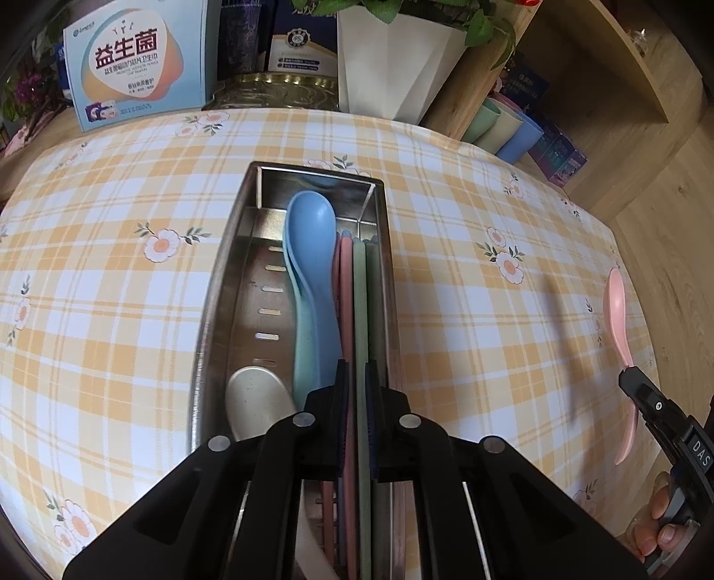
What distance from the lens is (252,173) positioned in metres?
0.16

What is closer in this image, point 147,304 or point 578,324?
point 147,304

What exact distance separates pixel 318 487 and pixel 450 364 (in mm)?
119

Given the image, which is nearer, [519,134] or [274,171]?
[274,171]

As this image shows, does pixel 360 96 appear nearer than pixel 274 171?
No

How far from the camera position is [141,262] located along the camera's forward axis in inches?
6.04

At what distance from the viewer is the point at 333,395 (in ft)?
0.31

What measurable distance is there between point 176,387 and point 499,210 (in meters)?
0.36

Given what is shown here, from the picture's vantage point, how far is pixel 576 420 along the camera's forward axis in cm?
18.7

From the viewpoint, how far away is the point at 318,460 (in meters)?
0.07

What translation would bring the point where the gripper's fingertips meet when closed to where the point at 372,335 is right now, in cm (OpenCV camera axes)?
(1.0, -1.3, 2.0)

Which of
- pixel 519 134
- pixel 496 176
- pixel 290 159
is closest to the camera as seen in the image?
pixel 290 159

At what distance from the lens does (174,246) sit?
16.6 cm

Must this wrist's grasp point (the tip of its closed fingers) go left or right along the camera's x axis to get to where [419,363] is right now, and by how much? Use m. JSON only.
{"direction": "right", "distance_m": 0.043}

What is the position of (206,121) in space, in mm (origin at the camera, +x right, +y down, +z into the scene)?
(-177, -208, 241)

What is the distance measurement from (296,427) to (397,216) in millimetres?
201

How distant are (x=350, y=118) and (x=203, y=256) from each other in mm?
250

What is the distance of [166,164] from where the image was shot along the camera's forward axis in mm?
198

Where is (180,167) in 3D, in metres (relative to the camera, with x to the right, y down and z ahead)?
(-0.166, -0.122, 0.200)

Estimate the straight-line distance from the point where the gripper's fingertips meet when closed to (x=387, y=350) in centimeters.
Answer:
1.8

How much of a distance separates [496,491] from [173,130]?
0.38 meters

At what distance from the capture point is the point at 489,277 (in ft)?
0.76

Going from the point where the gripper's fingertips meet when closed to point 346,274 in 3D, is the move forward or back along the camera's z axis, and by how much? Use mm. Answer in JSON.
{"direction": "forward", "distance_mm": 38}

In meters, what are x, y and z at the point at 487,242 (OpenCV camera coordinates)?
(0.136, -0.055, 0.254)

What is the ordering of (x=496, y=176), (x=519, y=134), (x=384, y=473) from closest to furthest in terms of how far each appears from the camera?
(x=384, y=473)
(x=496, y=176)
(x=519, y=134)

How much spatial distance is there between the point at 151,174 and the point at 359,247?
0.704 feet

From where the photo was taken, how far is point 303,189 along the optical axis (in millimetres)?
187
